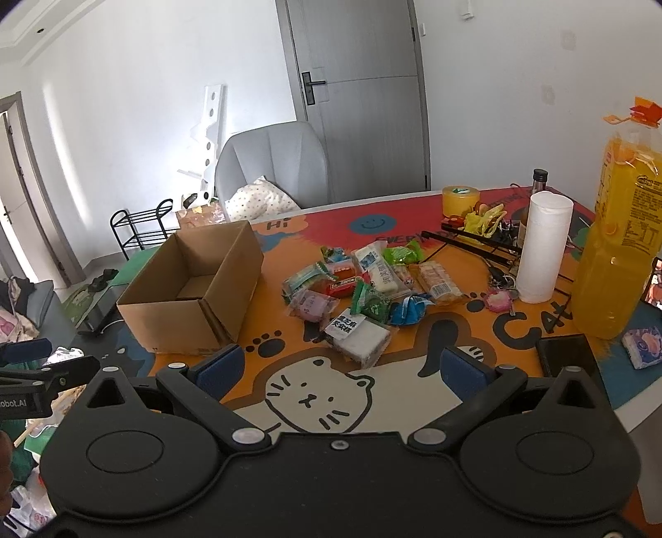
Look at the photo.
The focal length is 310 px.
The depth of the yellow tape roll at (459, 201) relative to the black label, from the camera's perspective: farther.
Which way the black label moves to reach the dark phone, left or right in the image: right.
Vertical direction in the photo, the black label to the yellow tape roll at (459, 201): up.
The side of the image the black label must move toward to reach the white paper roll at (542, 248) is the right.
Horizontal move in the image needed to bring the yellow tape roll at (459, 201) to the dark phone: right.
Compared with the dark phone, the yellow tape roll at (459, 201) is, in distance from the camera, farther.
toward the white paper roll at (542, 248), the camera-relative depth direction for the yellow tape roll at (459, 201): closer
